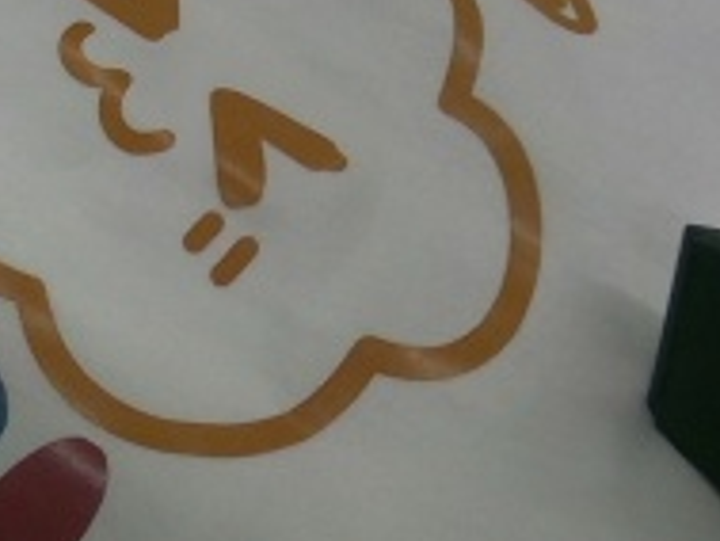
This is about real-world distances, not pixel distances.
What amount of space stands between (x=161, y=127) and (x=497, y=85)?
49 mm

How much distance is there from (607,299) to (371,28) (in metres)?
0.049

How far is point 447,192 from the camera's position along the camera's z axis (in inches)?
4.54

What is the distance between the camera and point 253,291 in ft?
0.341

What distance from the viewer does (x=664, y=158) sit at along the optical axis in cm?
12.5

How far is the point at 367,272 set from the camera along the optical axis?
109 mm

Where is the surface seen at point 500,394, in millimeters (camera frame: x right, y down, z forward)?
(16, 15, 108)

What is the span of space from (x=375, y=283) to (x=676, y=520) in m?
0.043

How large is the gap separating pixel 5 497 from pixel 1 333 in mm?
19

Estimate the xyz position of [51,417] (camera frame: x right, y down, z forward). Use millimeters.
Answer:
(-35, 17, 92)

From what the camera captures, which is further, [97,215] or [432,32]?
[432,32]

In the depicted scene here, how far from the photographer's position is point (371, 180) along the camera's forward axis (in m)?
0.112

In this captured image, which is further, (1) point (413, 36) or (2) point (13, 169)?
(1) point (413, 36)

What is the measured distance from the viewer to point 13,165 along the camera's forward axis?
0.101 metres

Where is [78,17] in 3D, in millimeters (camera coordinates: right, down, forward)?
(-40, -36, 110)

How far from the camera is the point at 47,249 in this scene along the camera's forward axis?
0.098 meters

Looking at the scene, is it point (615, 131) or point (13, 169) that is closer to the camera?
point (13, 169)

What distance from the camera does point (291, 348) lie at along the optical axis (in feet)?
0.338

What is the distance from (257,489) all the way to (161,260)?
2.9 cm

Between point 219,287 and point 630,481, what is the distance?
53 millimetres

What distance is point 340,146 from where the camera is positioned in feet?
0.370
